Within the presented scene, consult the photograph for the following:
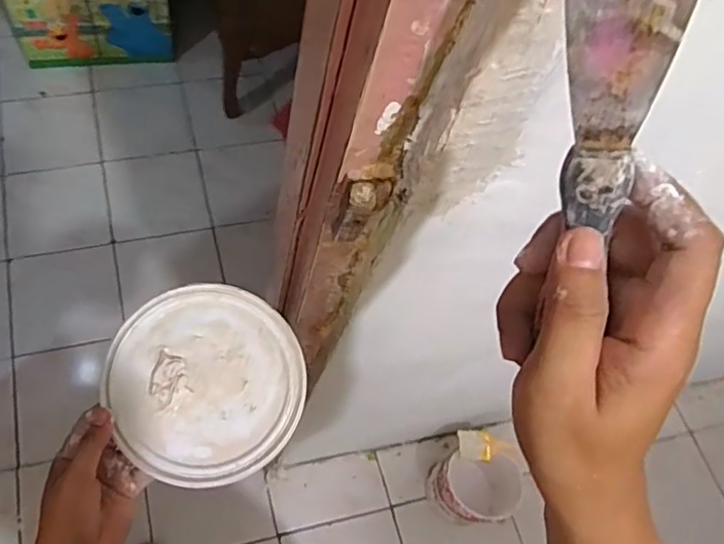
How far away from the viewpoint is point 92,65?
6.544 feet

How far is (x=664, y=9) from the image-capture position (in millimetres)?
213

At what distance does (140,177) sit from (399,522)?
4.300ft

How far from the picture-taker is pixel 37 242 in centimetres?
167.2

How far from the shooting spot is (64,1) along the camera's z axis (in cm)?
173.5

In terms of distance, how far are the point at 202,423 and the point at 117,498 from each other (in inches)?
3.91

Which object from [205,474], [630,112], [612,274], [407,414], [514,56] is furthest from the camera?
[407,414]

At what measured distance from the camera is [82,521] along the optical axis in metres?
0.437

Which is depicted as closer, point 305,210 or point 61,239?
point 305,210

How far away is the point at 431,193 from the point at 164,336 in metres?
0.286

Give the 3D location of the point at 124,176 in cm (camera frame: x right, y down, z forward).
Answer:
(-78.6, -31.3, 180.4)

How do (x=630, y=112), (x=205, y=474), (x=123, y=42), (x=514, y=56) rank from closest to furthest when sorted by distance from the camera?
(x=630, y=112) < (x=514, y=56) < (x=205, y=474) < (x=123, y=42)

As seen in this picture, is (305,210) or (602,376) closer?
(602,376)

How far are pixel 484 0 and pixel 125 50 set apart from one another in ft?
6.574

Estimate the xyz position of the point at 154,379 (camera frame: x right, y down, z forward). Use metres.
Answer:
(-0.190, 0.099, 0.496)

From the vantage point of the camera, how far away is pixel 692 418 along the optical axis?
1801 millimetres

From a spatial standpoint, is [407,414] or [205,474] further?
[407,414]

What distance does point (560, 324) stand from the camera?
0.238 m

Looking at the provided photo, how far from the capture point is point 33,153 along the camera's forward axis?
1803mm

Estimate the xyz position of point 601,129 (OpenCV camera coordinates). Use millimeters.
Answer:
(89, -54, 239)

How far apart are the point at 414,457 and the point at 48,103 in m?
1.683

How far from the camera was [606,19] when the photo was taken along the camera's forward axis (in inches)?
8.80

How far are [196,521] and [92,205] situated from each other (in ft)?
3.360
